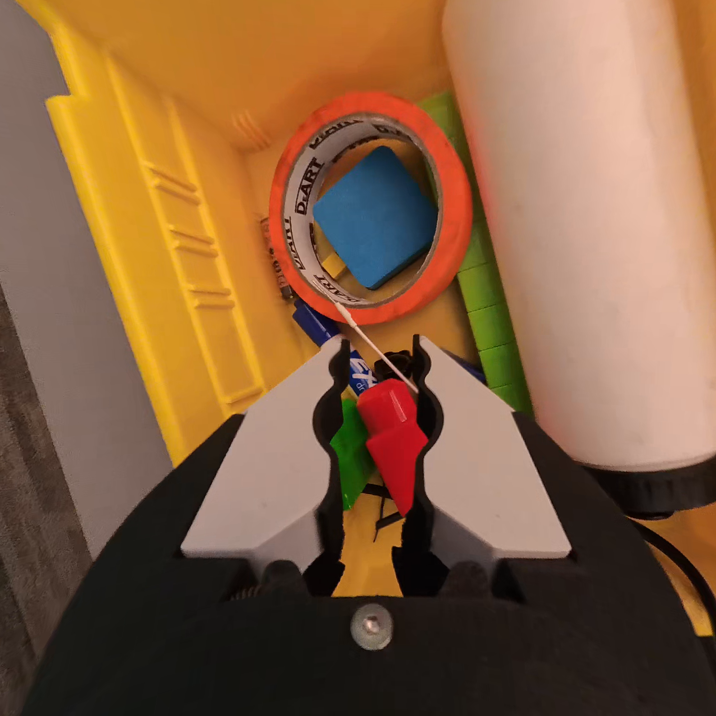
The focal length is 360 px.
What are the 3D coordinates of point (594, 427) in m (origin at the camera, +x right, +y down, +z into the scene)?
(0.088, 0.026, 0.126)

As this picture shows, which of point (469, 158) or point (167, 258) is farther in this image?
point (469, 158)

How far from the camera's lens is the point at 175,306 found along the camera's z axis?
14.2 cm

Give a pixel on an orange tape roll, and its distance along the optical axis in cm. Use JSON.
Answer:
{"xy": [452, 203], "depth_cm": 14.8}

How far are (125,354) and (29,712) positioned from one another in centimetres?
23.5

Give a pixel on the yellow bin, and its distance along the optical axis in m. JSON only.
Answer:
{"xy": [147, 128], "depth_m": 0.152}

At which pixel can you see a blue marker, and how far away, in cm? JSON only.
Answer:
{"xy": [316, 323], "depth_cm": 19.9}

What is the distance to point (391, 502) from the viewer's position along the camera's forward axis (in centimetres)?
21.6

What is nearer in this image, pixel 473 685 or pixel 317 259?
pixel 473 685

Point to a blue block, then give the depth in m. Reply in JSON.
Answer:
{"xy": [374, 217], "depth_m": 0.179}

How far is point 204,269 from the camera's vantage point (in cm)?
16.1

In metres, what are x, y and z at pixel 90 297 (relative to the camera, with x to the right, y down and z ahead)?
(-0.171, -0.038, 0.251)

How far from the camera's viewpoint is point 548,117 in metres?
0.117

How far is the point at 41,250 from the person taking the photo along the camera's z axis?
255 millimetres

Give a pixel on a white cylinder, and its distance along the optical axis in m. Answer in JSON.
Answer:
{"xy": [583, 175], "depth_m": 0.114}

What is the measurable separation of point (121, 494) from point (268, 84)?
27.1 centimetres

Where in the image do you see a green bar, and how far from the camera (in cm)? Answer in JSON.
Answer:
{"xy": [489, 315], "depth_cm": 17.3}

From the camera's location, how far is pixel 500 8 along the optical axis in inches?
4.71

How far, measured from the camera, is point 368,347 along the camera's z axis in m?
0.206

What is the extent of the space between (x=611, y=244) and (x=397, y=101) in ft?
0.331

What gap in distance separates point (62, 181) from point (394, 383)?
0.803 ft

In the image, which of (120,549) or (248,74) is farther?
(248,74)

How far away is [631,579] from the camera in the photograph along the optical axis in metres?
0.054
